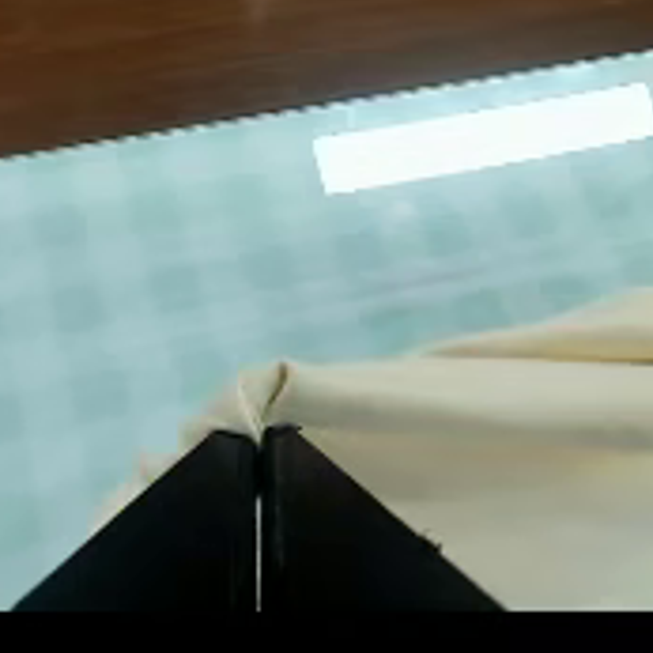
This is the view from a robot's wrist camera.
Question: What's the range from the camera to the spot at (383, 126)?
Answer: 81.9 cm

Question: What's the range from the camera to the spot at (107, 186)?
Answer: 75.0 cm

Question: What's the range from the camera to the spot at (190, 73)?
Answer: 82.0 cm

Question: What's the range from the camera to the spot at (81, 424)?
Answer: 65.3 cm

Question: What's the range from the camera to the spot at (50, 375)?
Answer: 66.7 cm

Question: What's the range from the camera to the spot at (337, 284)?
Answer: 73.6 cm

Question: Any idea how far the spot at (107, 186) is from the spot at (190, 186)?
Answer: 6.9 cm

